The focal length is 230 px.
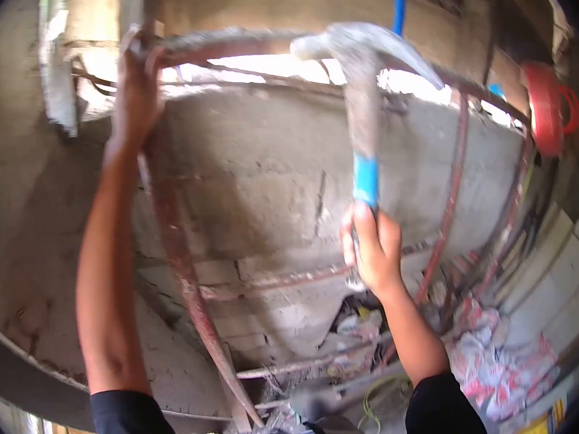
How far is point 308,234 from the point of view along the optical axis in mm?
515

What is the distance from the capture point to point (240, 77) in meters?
0.284

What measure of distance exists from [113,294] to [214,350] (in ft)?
1.219

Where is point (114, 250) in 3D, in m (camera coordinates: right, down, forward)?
(-0.168, 0.032, 0.171)

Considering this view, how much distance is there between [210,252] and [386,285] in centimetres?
37.8

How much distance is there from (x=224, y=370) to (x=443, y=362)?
20.46 inches

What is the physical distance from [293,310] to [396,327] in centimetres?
52.6

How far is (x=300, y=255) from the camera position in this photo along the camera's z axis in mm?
562

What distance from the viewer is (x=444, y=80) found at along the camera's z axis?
30.6 centimetres

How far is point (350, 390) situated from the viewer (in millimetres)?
1002

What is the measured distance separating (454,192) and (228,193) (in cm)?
50.4

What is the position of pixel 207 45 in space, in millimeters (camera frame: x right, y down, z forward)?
(-98, -212, 209)

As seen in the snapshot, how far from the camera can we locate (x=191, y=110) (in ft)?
0.932

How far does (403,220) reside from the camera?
565mm

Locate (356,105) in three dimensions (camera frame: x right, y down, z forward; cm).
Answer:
(5.5, -9.0, 16.4)

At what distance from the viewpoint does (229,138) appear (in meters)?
0.331

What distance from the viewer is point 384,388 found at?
0.988 m
